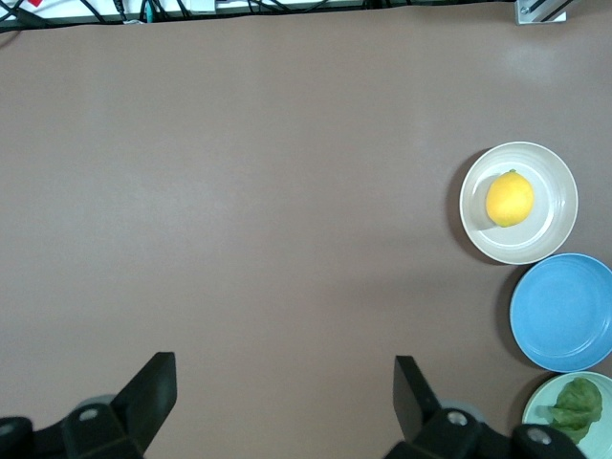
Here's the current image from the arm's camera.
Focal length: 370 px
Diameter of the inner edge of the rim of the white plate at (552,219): 18.2 cm
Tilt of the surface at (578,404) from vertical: 62 degrees
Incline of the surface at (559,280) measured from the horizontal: 2 degrees
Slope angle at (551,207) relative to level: 12 degrees
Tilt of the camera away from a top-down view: 3 degrees
